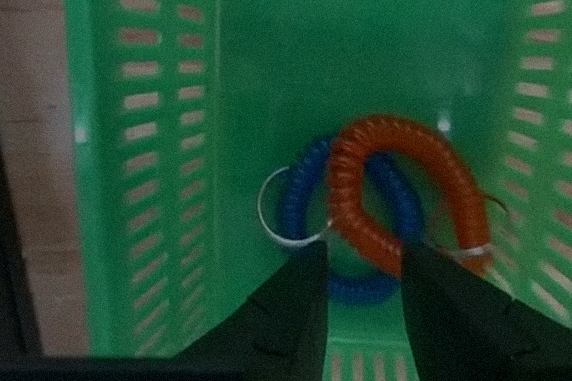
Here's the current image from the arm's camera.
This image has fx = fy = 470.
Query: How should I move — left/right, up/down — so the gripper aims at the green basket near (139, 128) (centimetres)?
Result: 5.4cm left, then 2.8cm up
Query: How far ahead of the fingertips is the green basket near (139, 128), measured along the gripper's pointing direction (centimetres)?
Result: 1.1cm
